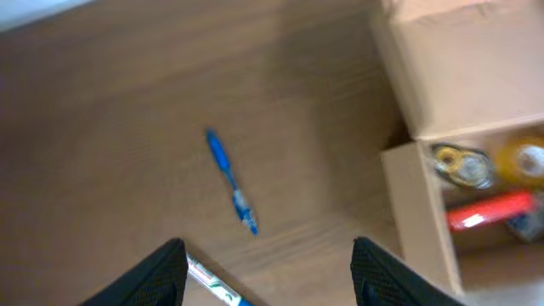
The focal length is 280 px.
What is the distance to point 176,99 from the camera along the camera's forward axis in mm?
361

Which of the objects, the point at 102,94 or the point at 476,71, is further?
the point at 102,94

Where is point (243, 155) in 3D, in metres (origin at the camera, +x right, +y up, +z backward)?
(-0.037, -0.002, -0.348)

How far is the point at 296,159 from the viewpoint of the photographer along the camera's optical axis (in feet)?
1.126

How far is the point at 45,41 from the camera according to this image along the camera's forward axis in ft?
1.252

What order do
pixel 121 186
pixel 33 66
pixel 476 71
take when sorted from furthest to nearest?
pixel 33 66, pixel 121 186, pixel 476 71

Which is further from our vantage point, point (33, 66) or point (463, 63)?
point (33, 66)

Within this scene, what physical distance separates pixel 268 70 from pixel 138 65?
0.175m

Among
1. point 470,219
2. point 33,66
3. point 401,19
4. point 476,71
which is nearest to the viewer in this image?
point 476,71

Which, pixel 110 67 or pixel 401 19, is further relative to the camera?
pixel 110 67

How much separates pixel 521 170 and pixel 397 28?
0.720 feet

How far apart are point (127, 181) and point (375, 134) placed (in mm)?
320

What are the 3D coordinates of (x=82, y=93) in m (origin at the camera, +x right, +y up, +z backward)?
(-0.257, 0.081, -0.370)

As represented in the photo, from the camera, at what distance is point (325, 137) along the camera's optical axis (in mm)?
343

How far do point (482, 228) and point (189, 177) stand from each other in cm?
35.8

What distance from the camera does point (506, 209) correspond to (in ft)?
0.965

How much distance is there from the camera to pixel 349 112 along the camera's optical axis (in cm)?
34.4

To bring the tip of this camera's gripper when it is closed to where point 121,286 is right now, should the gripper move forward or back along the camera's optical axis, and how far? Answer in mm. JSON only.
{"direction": "back", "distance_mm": 33}

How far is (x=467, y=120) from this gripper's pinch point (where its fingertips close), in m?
0.234

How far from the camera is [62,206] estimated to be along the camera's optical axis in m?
0.357

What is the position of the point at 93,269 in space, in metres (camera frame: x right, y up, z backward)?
(-0.227, -0.147, -0.347)

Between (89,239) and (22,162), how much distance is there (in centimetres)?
14.1

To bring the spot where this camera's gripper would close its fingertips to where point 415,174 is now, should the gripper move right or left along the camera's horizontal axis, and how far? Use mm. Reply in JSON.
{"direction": "right", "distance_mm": 136}

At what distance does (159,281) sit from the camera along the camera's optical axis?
0.073 meters

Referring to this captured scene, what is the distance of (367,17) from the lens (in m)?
0.354

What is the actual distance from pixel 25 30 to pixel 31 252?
0.306 m

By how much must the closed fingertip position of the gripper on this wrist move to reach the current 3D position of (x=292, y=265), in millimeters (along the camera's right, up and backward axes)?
(25, -101, -237)
